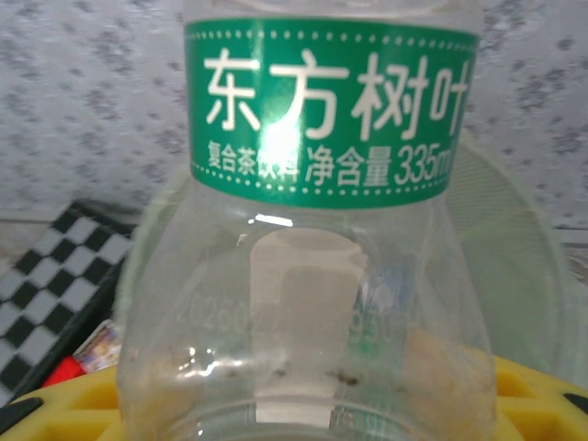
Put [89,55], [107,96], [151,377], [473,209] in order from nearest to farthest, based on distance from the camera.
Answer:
[151,377], [473,209], [89,55], [107,96]

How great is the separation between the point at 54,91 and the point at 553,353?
51.3 cm

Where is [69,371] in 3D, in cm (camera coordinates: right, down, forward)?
(-29.7, 19.8, 46.7)

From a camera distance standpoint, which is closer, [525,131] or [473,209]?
[473,209]

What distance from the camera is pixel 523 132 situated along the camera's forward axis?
374 millimetres

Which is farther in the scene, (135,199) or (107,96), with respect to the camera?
(135,199)

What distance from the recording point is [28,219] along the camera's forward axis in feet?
2.188

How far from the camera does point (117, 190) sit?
586 mm

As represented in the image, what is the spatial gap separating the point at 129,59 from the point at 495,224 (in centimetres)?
36.5

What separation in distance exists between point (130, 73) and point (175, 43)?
72mm

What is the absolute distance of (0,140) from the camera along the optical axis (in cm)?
50.7

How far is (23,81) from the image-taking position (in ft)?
1.322

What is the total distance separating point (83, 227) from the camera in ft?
1.880

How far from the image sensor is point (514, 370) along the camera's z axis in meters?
0.070

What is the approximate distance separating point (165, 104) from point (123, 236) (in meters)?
0.245

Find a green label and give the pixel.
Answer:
(322, 184)

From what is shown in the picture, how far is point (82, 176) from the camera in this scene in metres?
0.563

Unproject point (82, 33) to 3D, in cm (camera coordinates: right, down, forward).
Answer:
(-20.4, -17.9, 33.9)
